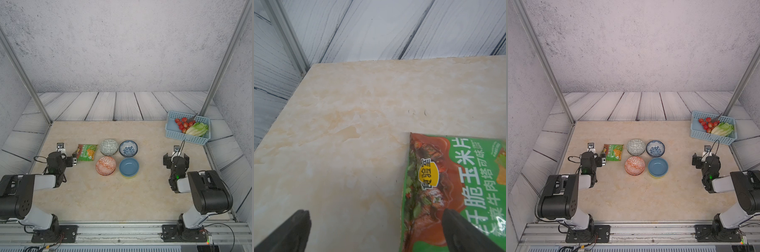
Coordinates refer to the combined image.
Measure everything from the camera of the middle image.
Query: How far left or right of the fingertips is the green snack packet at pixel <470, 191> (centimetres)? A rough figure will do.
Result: Something like 9 centimetres right.
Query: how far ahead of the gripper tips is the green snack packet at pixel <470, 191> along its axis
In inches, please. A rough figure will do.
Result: Something like 1 inch.
